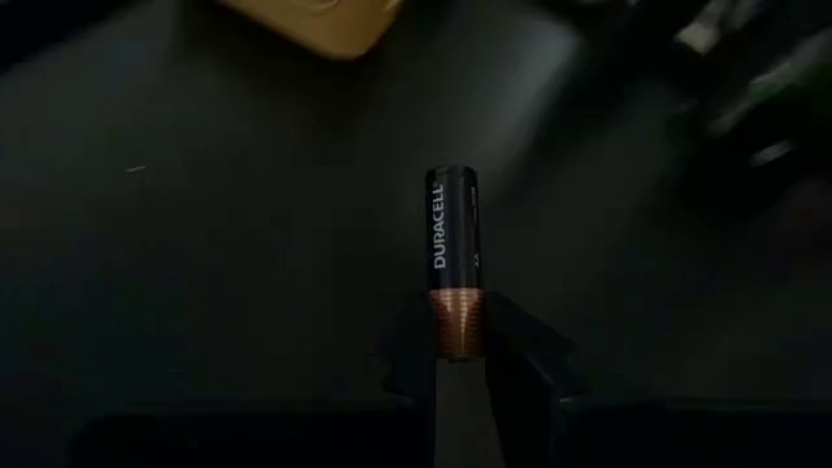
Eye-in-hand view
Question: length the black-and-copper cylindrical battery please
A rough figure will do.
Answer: Probably 5 centimetres.

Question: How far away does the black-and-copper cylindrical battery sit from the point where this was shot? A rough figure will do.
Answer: 10 centimetres from the camera.

